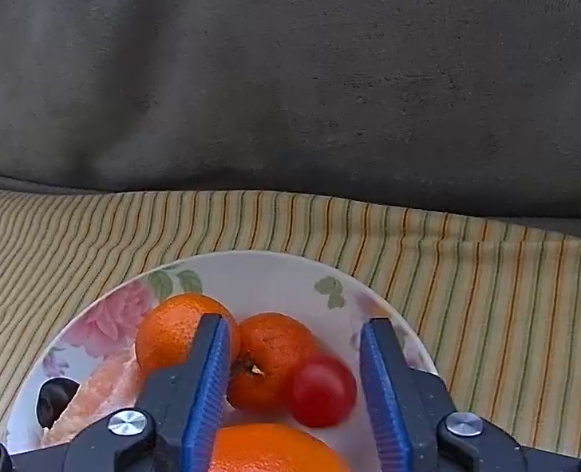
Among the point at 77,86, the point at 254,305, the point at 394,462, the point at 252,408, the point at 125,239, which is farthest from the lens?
the point at 125,239

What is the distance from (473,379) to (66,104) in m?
0.253

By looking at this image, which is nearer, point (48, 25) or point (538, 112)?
point (538, 112)

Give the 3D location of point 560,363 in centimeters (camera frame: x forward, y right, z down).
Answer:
(17.1, 10.8, 5.3)

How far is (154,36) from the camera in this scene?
0.689 feet

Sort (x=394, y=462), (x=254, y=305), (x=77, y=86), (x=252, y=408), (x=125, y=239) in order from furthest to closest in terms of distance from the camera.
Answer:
1. (x=125, y=239)
2. (x=77, y=86)
3. (x=254, y=305)
4. (x=252, y=408)
5. (x=394, y=462)

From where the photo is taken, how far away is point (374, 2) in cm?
17.1

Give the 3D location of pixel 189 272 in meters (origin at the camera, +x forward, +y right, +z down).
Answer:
(0.220, -0.046, 0.017)

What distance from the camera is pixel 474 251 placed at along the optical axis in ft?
0.692

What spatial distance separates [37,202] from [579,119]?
33.9cm

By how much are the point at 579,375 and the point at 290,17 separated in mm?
186

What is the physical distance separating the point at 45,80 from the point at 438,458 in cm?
26.6

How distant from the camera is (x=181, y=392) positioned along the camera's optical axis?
0.089 metres

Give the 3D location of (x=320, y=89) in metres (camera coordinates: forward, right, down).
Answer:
(0.212, 0.013, -0.065)

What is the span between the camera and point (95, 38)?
21.2 centimetres

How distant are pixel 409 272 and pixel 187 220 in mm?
126

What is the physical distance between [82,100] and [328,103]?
0.139m

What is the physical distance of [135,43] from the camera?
214 mm

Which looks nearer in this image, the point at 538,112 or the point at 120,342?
the point at 538,112

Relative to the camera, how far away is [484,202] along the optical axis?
22.3cm

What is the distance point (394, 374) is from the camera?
0.316ft

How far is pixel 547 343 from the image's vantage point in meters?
0.178

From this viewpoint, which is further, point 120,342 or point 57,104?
point 57,104
